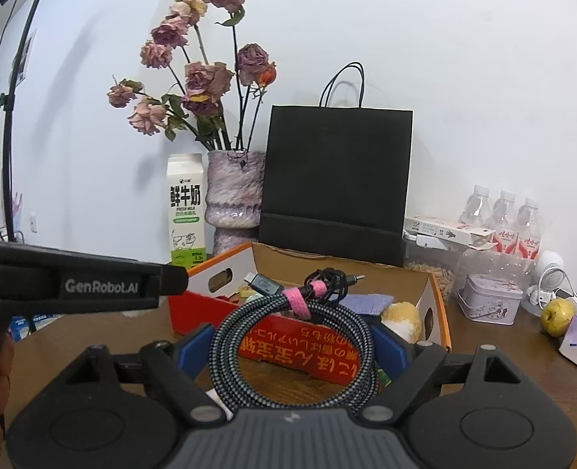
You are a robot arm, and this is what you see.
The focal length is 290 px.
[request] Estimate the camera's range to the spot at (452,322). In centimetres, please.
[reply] Its depth is about 40.7 centimetres.
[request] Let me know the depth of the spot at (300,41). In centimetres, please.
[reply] 54.1 centimetres.
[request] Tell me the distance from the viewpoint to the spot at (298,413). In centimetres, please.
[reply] Around 5.3 centimetres.
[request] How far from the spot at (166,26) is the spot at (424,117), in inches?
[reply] Around 19.4 inches.
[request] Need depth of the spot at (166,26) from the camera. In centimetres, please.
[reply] Approximately 34.5 centimetres.
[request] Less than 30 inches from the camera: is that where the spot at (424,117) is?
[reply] yes
